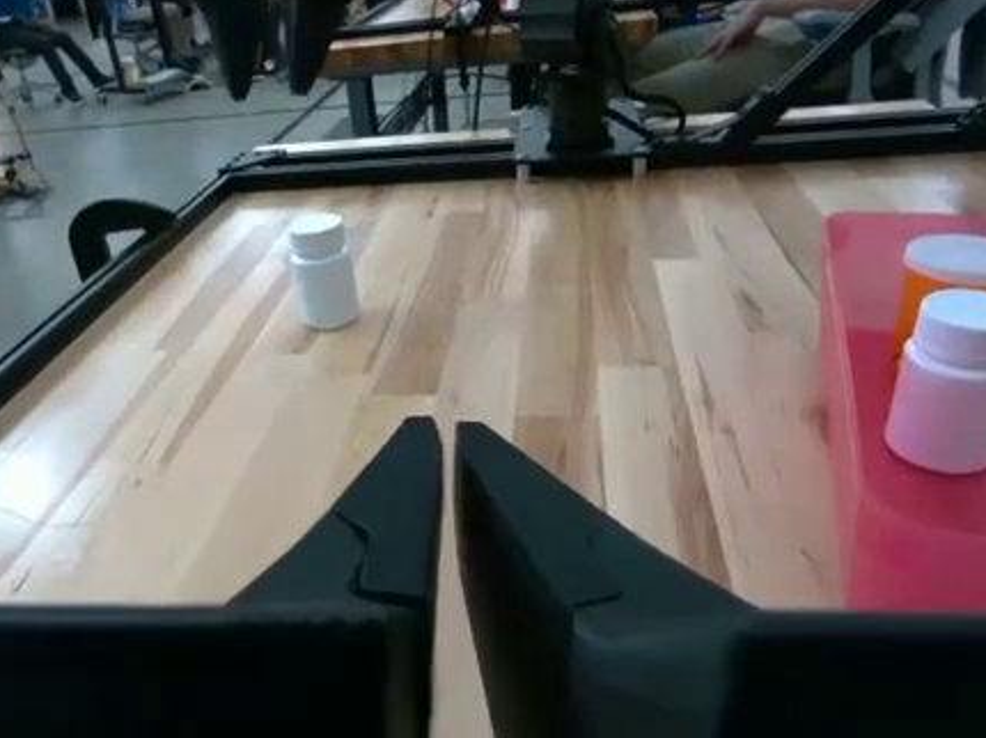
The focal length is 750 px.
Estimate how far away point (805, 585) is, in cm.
27.8
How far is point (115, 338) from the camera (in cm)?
53.5
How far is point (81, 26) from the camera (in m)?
5.56
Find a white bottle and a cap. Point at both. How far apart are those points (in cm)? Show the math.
White bottle: at (959, 379), depth: about 29.4 cm
Cap: at (973, 324), depth: about 28.7 cm
Difference across the image: about 2.2 cm
Depth difference = 29.4 - 28.7 = 0.7 cm
Total distance = sqrt(difference across the image^2 + depth difference^2) = sqrt(2.2^2 + 0.7^2) = 2.3 cm
